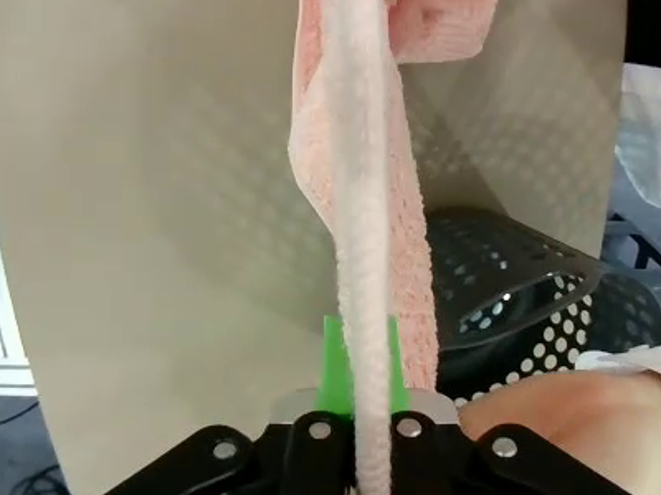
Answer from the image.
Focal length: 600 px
Find the distance between the spot at pixel column 151, row 103 and the camera.
46.7cm.
Which object, the spot at pixel column 410, row 33 or the spot at pixel column 161, row 291, has more distance to the camera?
The spot at pixel column 161, row 291.
Find the distance between the spot at pixel column 242, row 241 and the camera.
52.6cm.
does the spot at pixel column 504, row 71 sit further than 20cm away from the lens
Yep.
Which of these is closer to the viewer: the spot at pixel column 37, row 89 or the spot at pixel column 602, row 48?
The spot at pixel column 37, row 89.
